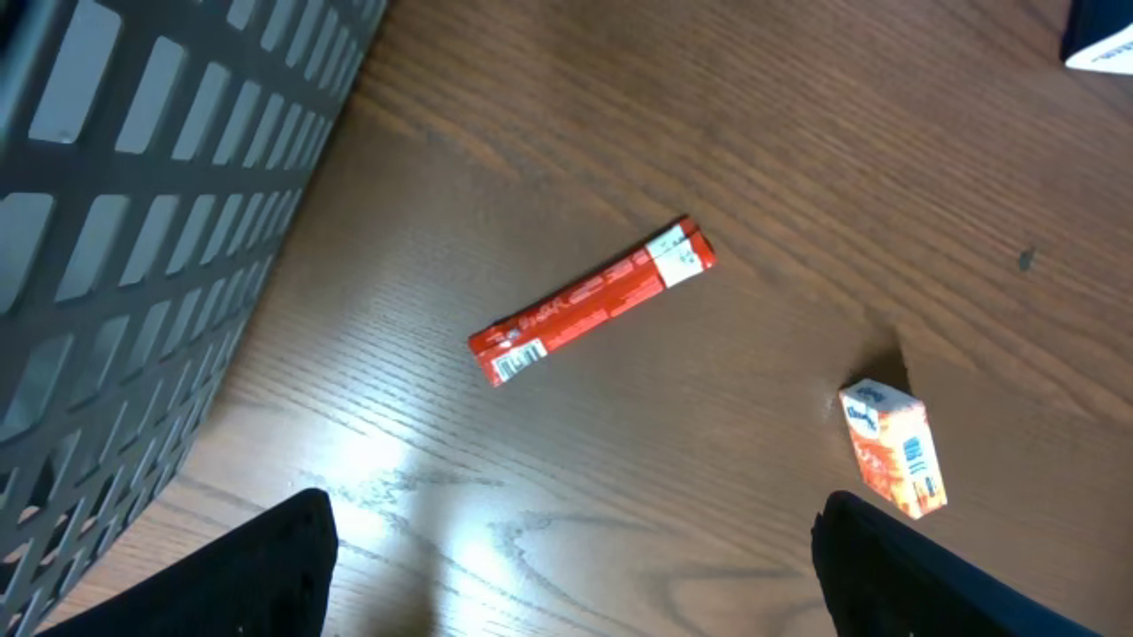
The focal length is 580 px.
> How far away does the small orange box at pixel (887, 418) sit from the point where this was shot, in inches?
13.4in
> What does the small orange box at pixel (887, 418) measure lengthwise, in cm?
8.6cm
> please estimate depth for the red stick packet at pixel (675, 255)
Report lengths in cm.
35.3cm
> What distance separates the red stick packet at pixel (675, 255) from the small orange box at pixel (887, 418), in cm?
15.9cm
